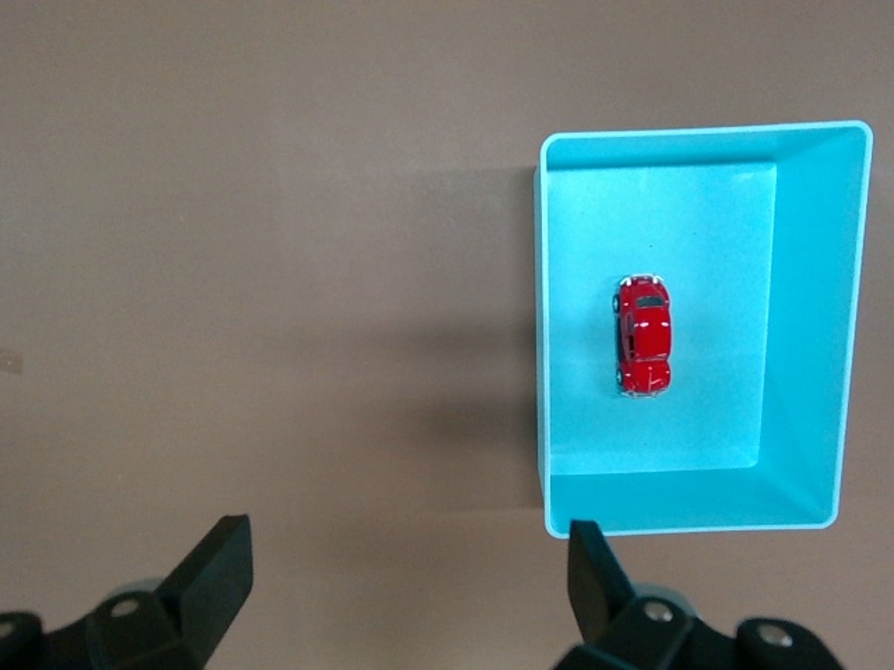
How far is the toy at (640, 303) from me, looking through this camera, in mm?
Around 477 millimetres.

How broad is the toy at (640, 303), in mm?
Around 44 millimetres.

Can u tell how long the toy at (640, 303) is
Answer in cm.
Around 11 centimetres.

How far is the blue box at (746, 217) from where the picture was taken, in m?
Around 0.49 metres.

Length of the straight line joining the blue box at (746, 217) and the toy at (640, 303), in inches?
Around 5 inches.

